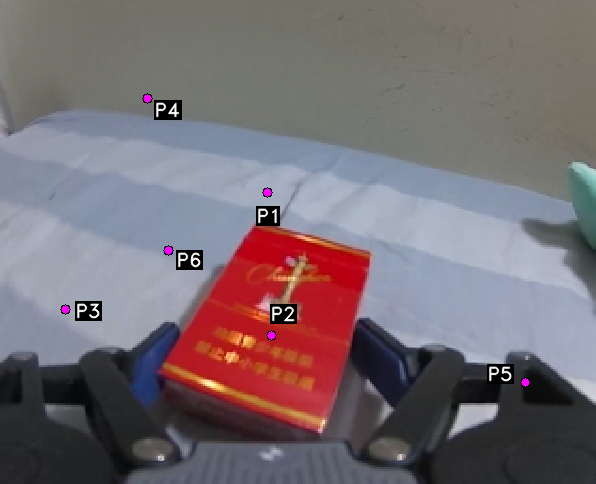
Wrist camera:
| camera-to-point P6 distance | 207 millimeters. |
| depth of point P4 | 365 millimeters. |
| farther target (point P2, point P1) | Point P1. |
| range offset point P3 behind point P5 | 89 millimeters. |
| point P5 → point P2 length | 72 millimeters. |
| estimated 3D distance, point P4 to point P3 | 268 millimeters. |
